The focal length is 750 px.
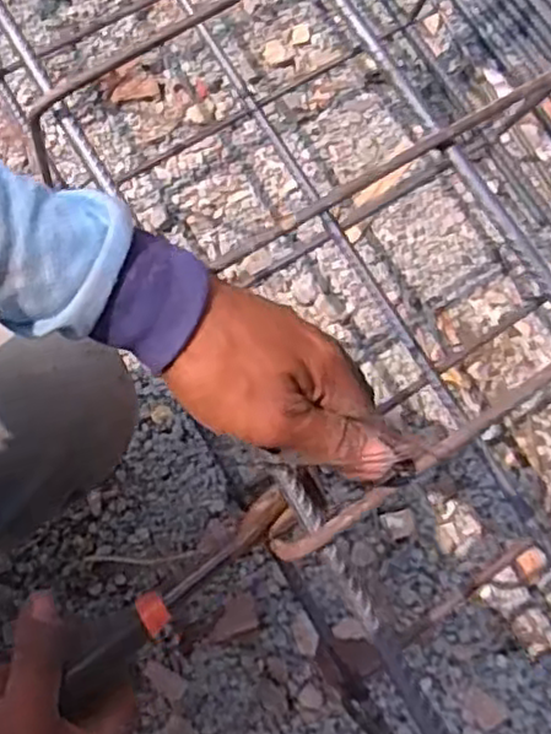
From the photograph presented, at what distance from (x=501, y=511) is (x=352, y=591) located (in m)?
0.467

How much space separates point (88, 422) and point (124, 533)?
274 mm

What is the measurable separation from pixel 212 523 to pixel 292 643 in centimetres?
12.1

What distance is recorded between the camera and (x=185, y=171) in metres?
0.791

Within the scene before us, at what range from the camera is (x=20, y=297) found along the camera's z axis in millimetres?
310

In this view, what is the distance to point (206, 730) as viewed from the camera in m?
0.755

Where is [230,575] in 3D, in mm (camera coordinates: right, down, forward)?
(-50, 184, 771)

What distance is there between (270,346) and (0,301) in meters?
0.119

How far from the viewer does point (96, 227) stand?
312 millimetres

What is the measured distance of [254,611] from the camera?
0.770 meters

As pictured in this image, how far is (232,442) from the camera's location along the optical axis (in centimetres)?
78.5

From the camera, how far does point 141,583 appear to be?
75.3 cm

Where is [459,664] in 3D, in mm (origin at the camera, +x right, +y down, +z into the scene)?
(153, 252, 800)

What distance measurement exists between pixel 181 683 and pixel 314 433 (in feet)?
1.596

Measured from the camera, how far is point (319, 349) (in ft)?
1.168

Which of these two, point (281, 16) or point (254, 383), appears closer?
point (254, 383)

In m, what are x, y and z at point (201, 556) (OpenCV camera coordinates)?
(-0.075, 0.168, 0.761)

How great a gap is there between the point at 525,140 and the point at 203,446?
489 mm

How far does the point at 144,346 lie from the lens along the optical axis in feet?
1.085
